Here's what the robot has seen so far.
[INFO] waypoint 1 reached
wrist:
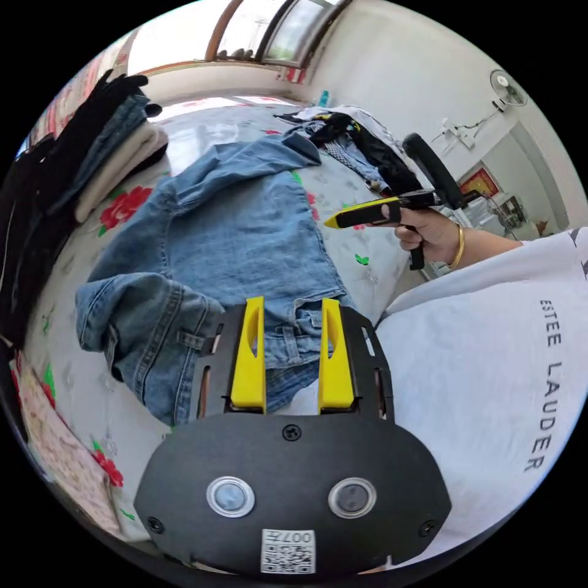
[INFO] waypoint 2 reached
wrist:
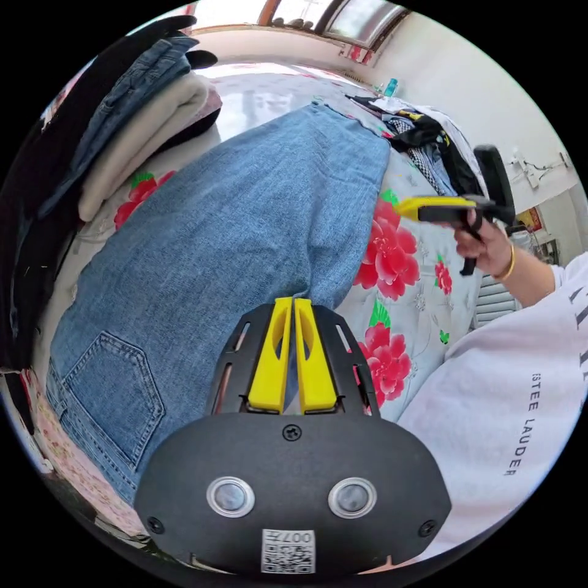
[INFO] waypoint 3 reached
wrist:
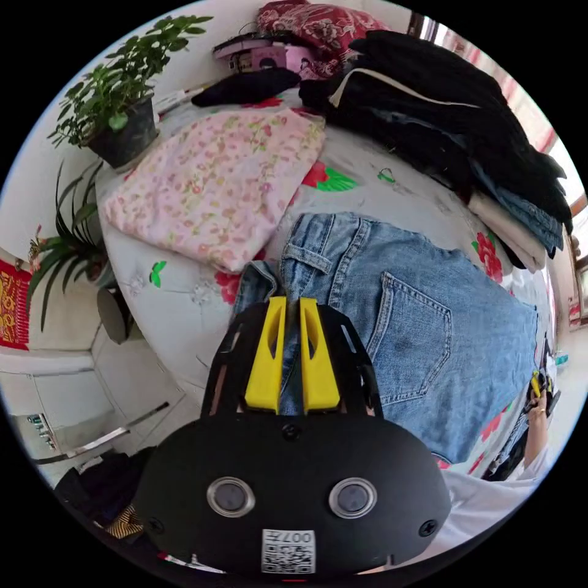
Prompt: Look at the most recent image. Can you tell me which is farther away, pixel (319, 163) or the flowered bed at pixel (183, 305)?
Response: Pixel (319, 163)

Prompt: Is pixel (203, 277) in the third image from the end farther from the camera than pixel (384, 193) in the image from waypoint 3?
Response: No

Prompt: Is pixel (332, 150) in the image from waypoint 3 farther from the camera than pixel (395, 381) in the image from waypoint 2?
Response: Yes

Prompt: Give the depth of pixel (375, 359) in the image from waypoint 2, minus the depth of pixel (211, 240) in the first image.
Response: -3.5 cm

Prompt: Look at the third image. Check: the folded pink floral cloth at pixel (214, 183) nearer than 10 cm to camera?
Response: No

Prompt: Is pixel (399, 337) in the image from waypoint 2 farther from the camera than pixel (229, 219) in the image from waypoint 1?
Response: No

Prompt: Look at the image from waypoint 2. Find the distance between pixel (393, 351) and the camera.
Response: 20.6 cm

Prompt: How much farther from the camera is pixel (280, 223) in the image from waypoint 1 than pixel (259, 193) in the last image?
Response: 6.1 cm

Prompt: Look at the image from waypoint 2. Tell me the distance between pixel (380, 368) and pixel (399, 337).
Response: 5.0 cm

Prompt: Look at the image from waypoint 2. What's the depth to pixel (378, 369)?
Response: 19.7 cm

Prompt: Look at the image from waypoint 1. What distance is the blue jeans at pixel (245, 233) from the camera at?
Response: 25.2 cm

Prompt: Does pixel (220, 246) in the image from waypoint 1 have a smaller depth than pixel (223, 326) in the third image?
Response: No

